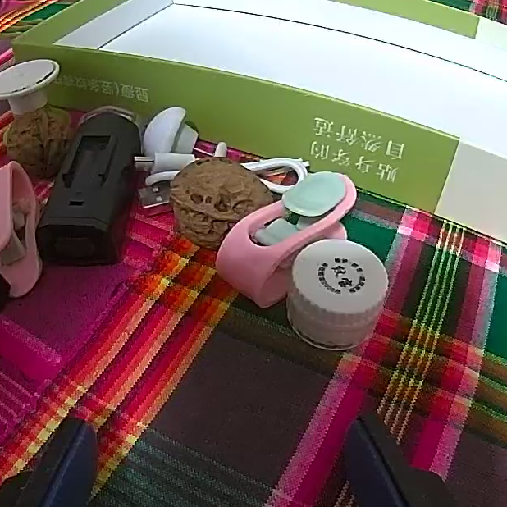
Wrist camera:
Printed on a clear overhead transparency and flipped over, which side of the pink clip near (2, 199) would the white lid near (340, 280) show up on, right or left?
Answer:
Left.
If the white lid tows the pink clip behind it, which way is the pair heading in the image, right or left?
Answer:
Right.
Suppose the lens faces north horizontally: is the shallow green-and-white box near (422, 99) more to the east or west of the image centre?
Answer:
East.
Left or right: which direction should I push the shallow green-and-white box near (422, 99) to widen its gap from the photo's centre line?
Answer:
Right.
